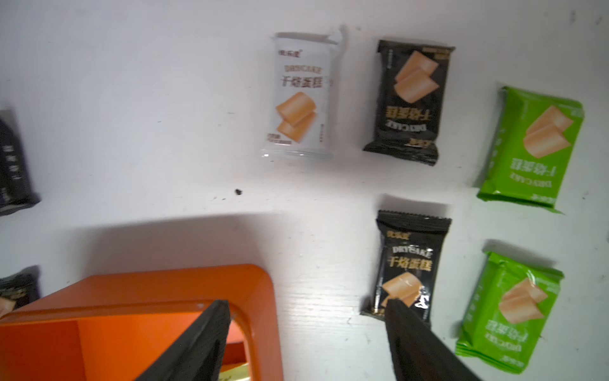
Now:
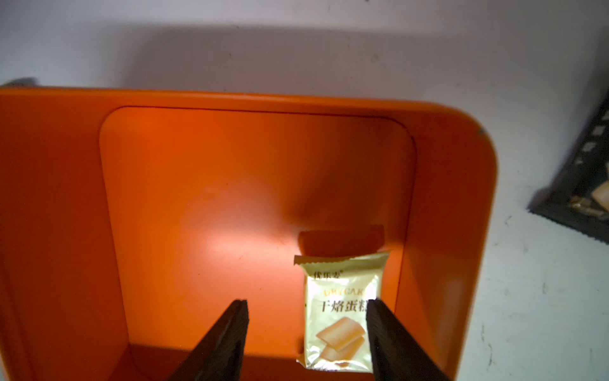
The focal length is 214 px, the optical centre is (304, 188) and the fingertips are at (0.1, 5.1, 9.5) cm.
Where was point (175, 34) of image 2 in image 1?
[116, 231]
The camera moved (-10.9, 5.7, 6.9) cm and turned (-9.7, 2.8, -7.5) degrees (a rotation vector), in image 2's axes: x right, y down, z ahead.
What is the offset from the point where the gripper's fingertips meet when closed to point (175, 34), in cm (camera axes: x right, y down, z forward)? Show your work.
In image 1: (116, 231)
Lens distortion: small, but non-square pixels can throw off triangulation
Depth ≈ 11.1 cm
Right of the camera ≈ -6.8 cm
Down from the camera ≈ -7.5 cm
Offset = (right, down, depth) - fingertips = (-6.8, -7.5, 11.1) - (0.1, 5.1, 9.5) = (-6.9, -12.6, 1.6) cm
Between the fingers? no
